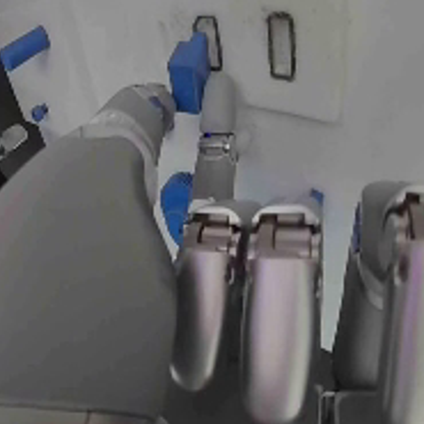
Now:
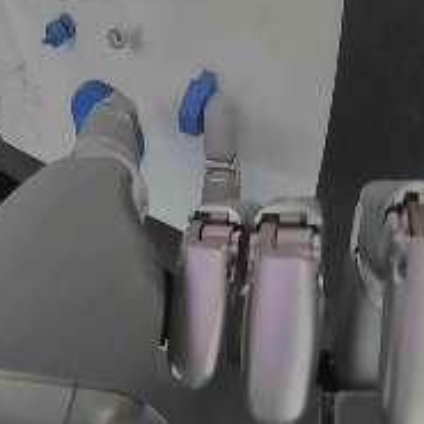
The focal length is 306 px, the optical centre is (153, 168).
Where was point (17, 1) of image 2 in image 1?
[110, 86]
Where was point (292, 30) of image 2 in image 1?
[404, 172]
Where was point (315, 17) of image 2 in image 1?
out of view
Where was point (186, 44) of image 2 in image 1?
[299, 167]
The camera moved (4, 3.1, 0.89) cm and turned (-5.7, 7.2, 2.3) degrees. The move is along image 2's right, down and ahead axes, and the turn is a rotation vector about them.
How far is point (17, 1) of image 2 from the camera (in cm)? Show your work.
In image 1: (110, 86)
Lens distortion: too large to triangulate
Estimated depth: about 20.3 cm
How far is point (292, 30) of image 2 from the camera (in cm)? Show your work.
In image 1: (404, 172)
Lens distortion: too large to triangulate
Estimated depth: about 11.4 cm
